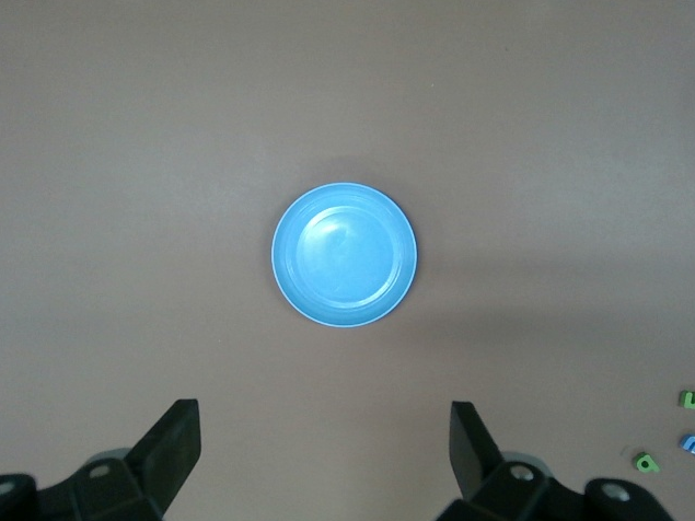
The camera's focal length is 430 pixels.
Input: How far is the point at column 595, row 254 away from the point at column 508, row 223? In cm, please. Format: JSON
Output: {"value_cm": 13}
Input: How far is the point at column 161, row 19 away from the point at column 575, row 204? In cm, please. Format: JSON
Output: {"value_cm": 63}
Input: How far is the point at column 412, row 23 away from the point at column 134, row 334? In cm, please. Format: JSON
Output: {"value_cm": 60}
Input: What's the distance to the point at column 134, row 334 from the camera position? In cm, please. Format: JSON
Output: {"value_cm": 63}
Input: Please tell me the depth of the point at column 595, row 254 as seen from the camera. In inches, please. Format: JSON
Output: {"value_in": 23}
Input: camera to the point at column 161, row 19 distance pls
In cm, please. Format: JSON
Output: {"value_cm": 59}
